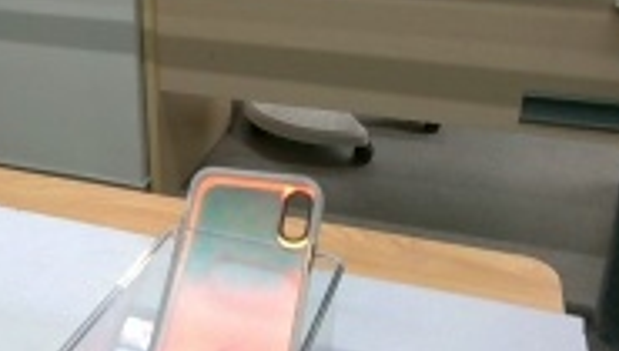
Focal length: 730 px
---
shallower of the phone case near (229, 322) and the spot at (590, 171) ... phone case near (229, 322)
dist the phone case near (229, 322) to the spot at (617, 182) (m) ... 1.95
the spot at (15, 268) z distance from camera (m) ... 0.48
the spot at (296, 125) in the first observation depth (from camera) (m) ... 2.08
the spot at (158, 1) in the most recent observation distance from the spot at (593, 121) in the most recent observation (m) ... 0.92
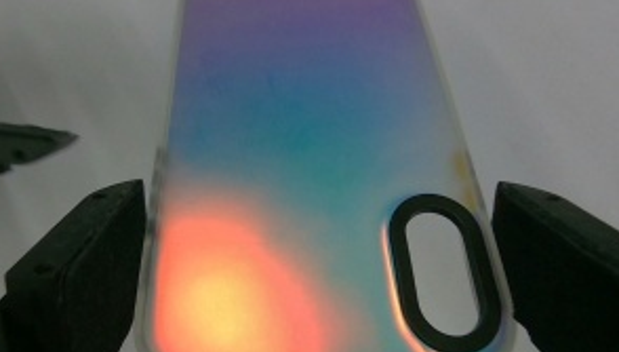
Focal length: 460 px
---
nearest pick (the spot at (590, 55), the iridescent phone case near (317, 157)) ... iridescent phone case near (317, 157)
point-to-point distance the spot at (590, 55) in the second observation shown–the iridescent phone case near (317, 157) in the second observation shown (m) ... 0.22
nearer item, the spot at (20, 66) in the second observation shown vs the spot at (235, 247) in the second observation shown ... spot at (235, 247) in the second observation shown
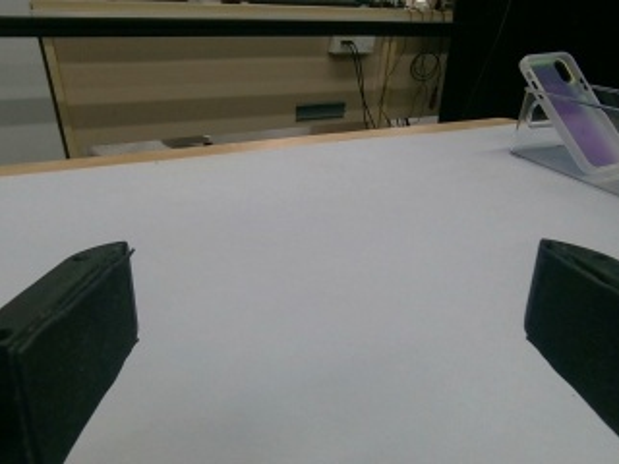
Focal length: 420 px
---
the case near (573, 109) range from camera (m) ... 0.43
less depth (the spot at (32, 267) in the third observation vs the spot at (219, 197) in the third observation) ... spot at (32, 267) in the third observation
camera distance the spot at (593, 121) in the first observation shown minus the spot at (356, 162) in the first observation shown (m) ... -0.64
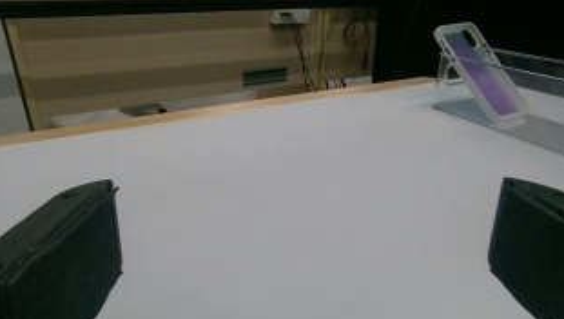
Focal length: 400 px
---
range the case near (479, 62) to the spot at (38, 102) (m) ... 1.35
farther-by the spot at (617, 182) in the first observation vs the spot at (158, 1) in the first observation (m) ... 0.55
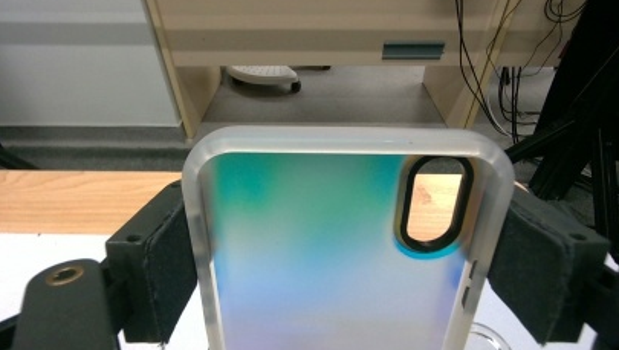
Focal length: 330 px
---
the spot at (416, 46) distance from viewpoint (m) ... 1.18
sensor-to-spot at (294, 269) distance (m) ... 0.08
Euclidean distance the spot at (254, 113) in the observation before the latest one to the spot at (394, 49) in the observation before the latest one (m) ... 1.23
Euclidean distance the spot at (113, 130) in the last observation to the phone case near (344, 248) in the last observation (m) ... 1.60
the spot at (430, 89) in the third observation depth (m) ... 1.81
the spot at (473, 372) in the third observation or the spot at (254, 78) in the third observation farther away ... spot at (254, 78) in the third observation
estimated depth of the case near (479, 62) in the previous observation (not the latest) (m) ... 0.48
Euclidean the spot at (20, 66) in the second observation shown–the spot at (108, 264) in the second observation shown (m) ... 0.23
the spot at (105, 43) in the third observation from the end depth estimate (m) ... 1.22
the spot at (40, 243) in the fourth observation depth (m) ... 0.06
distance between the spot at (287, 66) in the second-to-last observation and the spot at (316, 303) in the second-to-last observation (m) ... 1.61
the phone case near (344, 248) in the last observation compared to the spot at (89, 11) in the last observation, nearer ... phone case near (344, 248) in the last observation
